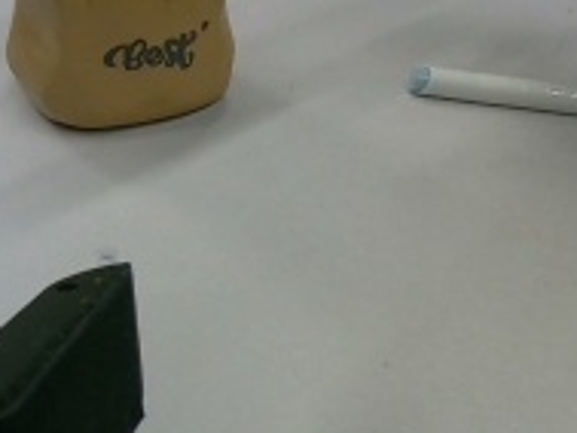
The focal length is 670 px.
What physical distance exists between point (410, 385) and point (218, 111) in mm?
147

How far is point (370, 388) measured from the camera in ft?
0.595

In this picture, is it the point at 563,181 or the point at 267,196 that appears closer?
the point at 267,196

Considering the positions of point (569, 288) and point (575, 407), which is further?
point (569, 288)

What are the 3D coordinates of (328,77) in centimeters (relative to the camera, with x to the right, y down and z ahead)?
(1.9, -6.4, 30.9)

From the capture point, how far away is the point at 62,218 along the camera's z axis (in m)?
0.223

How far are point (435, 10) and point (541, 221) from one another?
180mm

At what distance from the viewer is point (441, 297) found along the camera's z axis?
0.690 feet

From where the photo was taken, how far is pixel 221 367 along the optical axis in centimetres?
18.3

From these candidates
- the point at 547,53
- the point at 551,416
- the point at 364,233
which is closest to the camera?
the point at 551,416

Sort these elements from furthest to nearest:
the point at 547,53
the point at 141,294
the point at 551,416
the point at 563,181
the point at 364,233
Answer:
the point at 547,53 > the point at 563,181 > the point at 364,233 > the point at 141,294 > the point at 551,416

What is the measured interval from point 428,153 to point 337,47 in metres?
0.093

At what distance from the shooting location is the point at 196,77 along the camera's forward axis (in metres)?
0.260

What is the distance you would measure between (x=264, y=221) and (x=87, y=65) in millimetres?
82

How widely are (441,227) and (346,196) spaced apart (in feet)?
0.119

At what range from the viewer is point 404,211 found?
0.242 meters

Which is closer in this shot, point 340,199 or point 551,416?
point 551,416

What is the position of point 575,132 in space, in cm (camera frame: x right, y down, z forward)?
(13.1, -3.8, 29.4)

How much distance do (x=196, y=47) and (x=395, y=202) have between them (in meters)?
0.093

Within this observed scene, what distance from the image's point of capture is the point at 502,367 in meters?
0.191

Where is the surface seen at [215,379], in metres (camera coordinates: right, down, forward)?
(-0.020, 0.045, 0.180)

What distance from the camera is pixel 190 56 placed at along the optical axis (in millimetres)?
252

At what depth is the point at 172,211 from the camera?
0.230 metres
